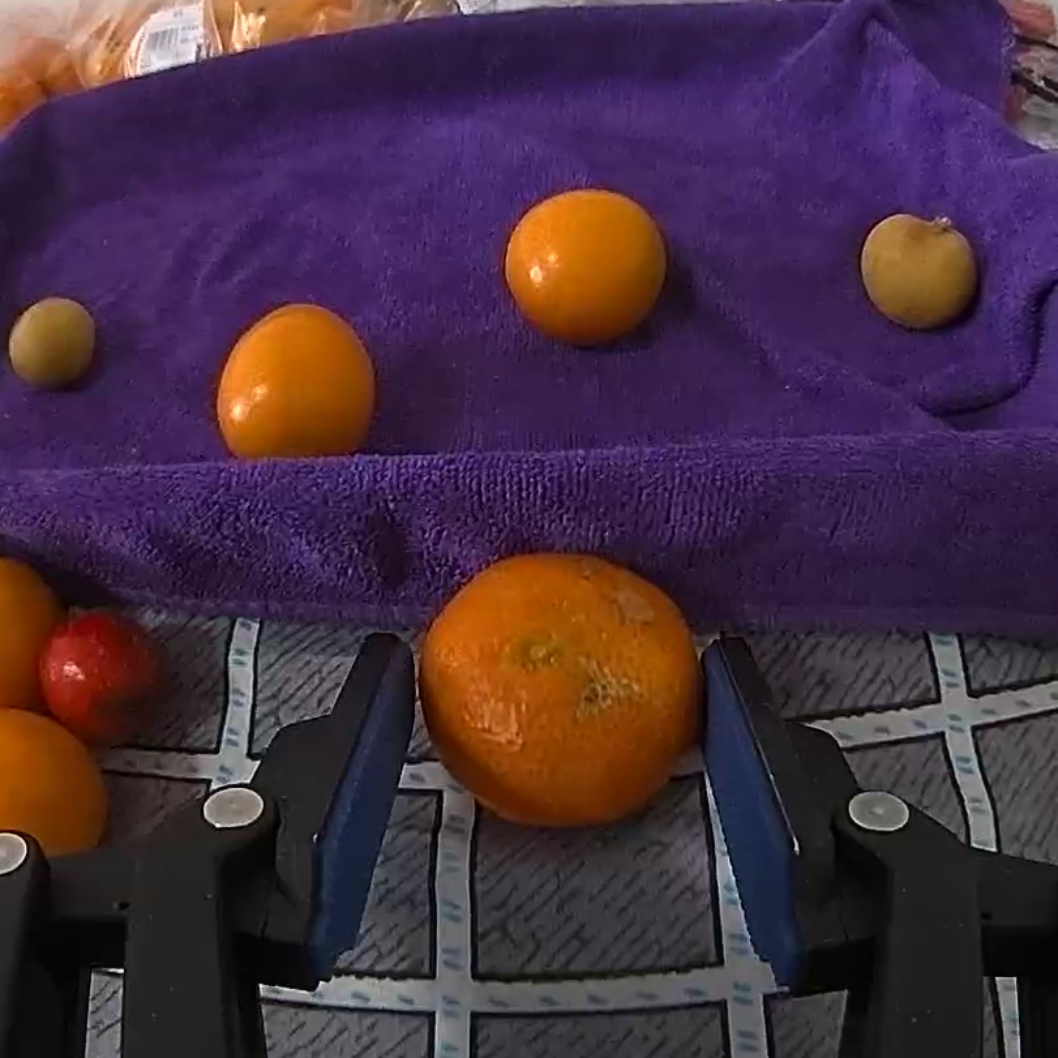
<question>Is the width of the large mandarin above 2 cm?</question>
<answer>Yep.</answer>
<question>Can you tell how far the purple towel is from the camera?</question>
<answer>22.9 cm.</answer>
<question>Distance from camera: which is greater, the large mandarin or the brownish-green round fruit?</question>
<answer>The brownish-green round fruit.</answer>
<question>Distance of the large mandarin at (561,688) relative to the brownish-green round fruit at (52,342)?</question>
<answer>16.2 cm.</answer>
